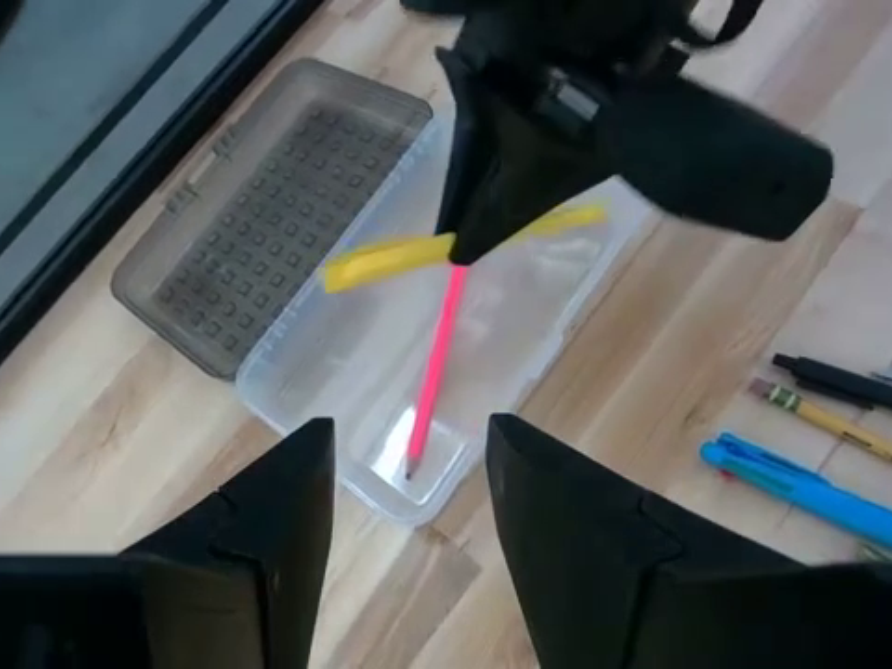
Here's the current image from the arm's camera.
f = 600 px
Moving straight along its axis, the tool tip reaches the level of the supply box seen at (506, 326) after 22 cm.
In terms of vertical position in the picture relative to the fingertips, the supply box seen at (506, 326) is further up.
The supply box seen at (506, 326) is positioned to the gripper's right.
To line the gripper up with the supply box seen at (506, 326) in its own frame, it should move 7 cm right and 5 cm down.
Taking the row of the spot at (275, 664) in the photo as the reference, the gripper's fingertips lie above it.
